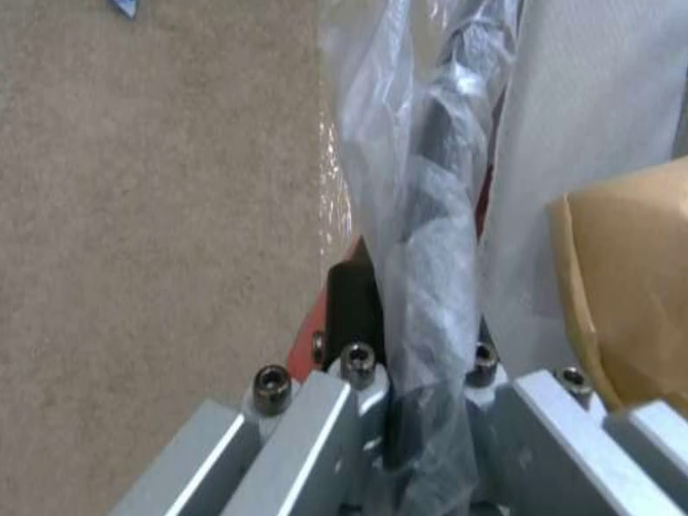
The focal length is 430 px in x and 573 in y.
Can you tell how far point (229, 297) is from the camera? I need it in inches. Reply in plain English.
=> Depth: 18.1 inches.
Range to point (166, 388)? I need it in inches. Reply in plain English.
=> Somewhere near 16.3 inches.
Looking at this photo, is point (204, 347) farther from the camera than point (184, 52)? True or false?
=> False.
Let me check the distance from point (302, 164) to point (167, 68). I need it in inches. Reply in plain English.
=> approx 7.4 inches
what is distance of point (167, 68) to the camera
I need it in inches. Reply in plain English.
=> About 21.0 inches from the camera.
